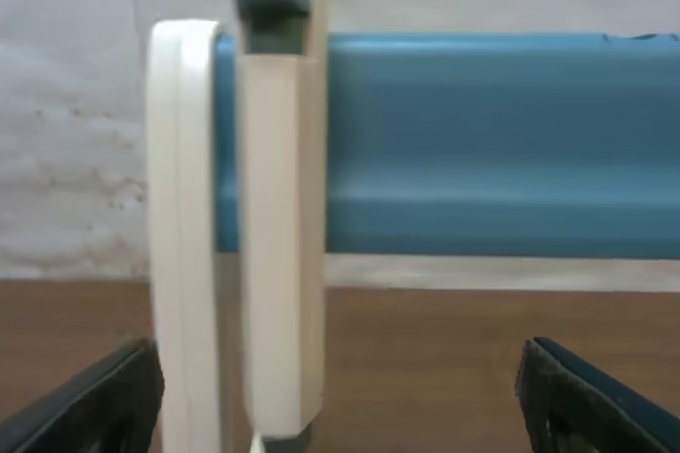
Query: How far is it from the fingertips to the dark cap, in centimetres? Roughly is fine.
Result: about 8 centimetres
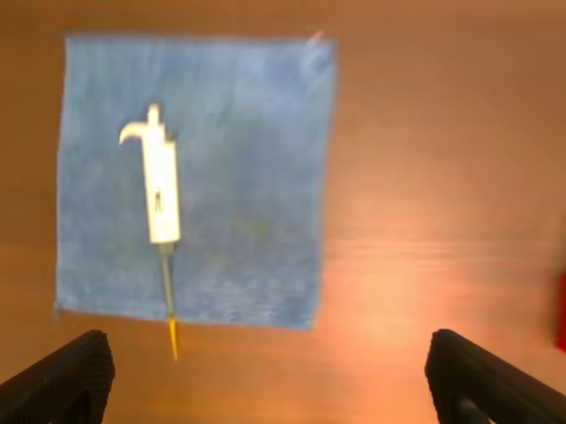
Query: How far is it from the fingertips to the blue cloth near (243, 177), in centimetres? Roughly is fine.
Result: about 32 centimetres
